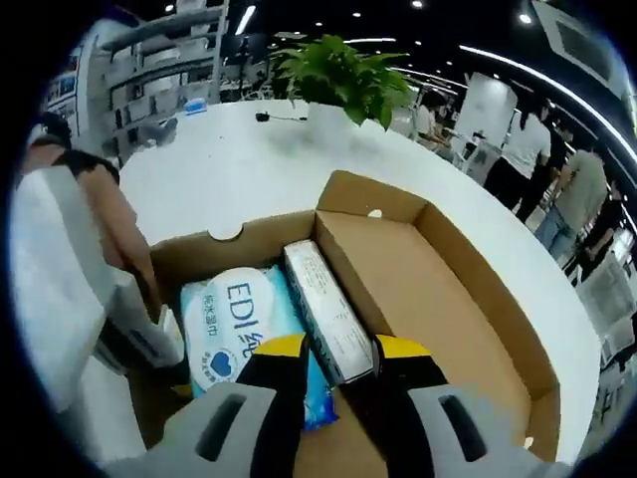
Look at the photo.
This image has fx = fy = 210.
* **the spot at pixel (169,270) distance from viewpoint:** 0.13 m
* **sensor-to-spot at pixel (300,136) distance:** 0.60 m
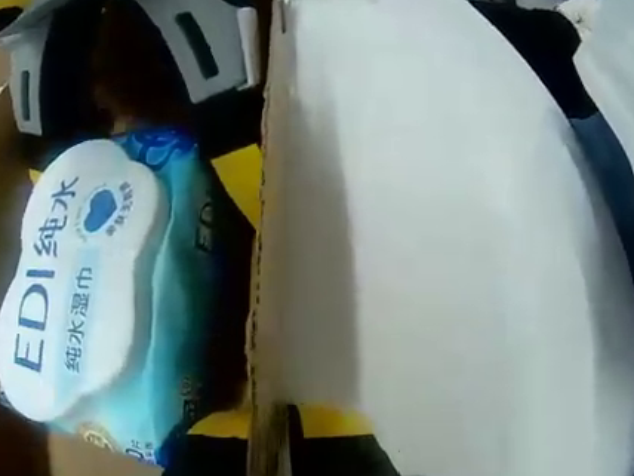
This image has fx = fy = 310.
* **the spot at pixel (449,258) distance from viewpoint:** 0.15 m
* **sensor-to-spot at pixel (456,27) distance:** 0.27 m
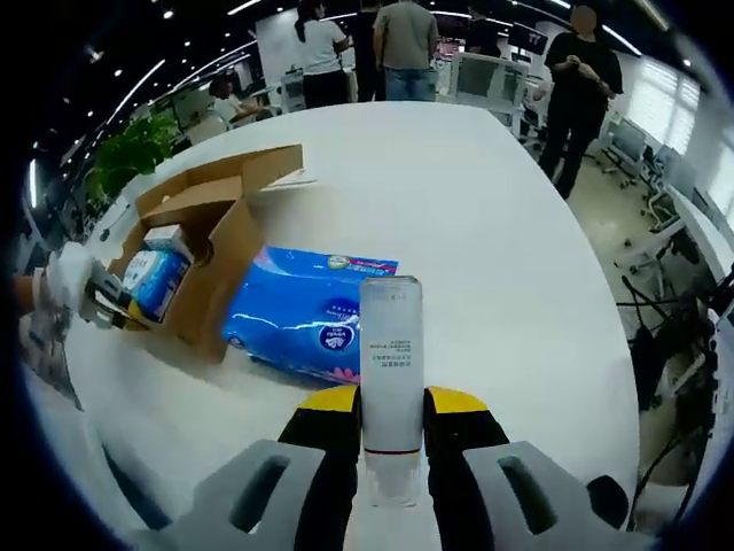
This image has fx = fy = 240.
* **the spot at pixel (375,245) distance from viewpoint:** 0.29 m
* **sensor-to-spot at pixel (533,211) distance:** 0.31 m
